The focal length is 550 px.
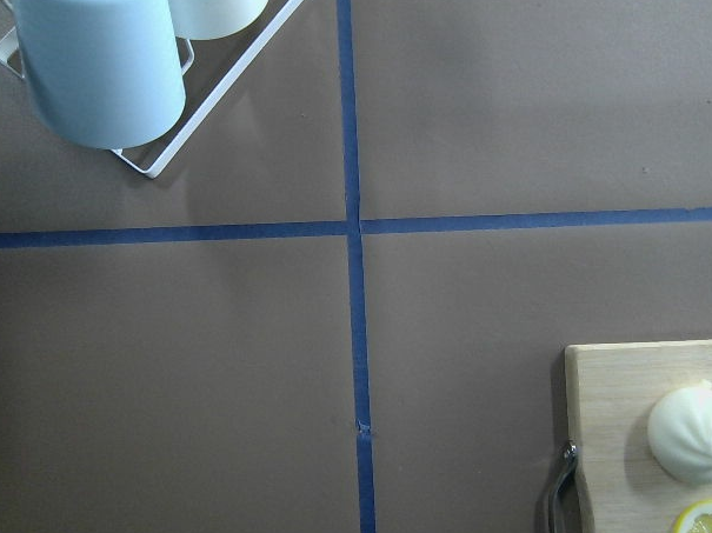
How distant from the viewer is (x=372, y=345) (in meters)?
0.370

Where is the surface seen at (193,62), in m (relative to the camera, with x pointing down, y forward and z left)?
(-0.142, 0.381, 0.113)

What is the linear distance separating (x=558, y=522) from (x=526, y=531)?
0.022 metres

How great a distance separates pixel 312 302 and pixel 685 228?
0.880 feet

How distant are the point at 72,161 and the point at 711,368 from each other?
0.452 m

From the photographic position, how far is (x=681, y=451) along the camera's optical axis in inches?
12.85

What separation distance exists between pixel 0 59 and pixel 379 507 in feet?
1.301

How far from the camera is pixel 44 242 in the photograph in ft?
1.202

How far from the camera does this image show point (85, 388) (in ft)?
1.179

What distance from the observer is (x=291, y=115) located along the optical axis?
38.2 cm

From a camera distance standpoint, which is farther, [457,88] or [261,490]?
[457,88]

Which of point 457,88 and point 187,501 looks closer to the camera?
point 187,501

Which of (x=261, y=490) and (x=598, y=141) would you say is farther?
(x=598, y=141)

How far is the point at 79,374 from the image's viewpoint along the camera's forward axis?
0.360 m

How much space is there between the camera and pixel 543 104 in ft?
1.278

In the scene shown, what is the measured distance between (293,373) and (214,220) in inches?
4.59

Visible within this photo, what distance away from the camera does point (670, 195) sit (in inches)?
15.22

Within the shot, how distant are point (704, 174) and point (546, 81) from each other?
131mm

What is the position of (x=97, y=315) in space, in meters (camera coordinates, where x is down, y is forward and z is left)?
(0.033, 0.364, 0.172)

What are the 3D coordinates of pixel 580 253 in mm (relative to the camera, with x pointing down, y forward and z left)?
(-9, 380, -157)

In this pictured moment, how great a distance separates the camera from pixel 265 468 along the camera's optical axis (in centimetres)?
35.9
